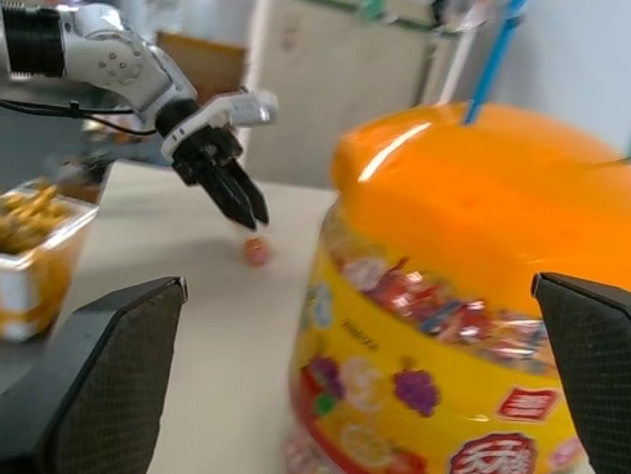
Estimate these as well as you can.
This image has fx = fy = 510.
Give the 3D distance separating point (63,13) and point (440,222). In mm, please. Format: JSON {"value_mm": 375}
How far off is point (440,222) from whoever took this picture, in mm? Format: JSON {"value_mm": 165}
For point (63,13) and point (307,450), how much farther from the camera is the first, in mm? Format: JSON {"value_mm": 165}
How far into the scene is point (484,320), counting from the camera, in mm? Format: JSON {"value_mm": 160}
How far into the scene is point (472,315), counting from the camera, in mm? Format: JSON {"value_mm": 162}
